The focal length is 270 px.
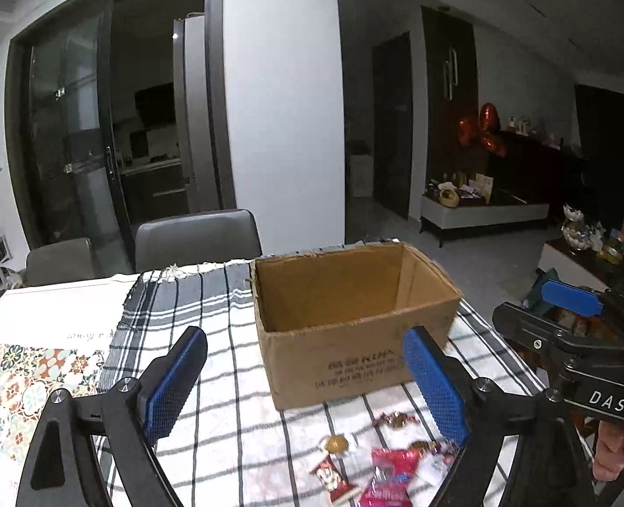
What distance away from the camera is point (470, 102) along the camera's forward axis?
2.068m

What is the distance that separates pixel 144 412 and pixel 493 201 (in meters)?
2.979

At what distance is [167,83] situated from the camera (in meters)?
2.568

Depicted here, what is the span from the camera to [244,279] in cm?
60.6

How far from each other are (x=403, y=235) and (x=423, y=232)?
245 mm

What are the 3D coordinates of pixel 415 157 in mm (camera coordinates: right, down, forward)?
(1057, -971, 2504)

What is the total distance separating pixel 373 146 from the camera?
3.384 metres

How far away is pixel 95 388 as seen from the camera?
0.304 meters

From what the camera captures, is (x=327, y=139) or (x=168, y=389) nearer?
(x=168, y=389)

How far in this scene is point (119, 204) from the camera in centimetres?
129.8

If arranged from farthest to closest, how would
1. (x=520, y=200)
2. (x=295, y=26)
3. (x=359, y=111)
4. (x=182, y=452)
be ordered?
1. (x=359, y=111)
2. (x=520, y=200)
3. (x=295, y=26)
4. (x=182, y=452)

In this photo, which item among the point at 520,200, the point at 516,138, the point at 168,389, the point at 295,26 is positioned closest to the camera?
the point at 168,389

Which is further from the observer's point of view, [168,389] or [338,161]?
[338,161]

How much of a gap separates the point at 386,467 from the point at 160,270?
0.707m

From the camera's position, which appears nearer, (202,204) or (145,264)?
(145,264)

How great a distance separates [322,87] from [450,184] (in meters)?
1.569

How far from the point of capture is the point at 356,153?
3.501 metres

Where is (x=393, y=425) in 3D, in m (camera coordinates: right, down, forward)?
(0.102, 0.212, 0.277)

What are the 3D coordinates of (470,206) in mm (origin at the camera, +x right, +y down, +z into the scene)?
(1449, -426, 2158)

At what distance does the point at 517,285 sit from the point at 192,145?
98.09 inches

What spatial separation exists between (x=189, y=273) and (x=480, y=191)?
103.77 inches

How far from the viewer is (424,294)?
1.194 feet

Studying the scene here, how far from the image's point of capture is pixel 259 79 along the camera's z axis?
112.1 cm
